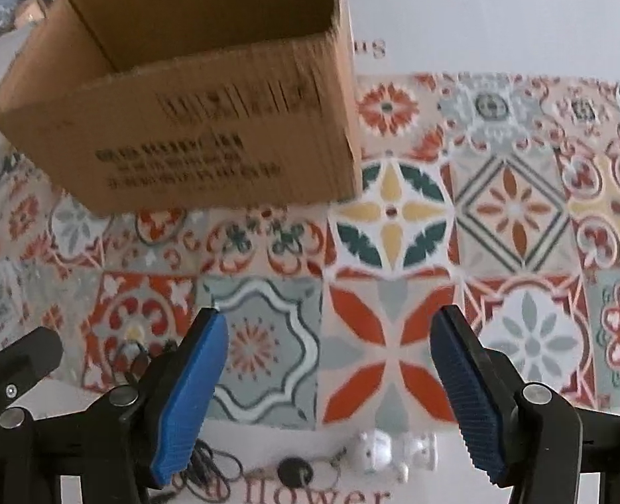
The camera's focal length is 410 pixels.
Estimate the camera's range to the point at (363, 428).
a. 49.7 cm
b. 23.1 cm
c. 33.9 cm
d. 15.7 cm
b
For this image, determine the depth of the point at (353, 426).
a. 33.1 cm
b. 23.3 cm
b
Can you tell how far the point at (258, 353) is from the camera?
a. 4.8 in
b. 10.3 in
b
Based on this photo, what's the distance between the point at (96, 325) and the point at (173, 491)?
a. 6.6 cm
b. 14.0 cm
b
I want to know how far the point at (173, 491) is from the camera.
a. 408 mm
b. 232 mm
b
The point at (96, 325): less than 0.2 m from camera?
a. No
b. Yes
a
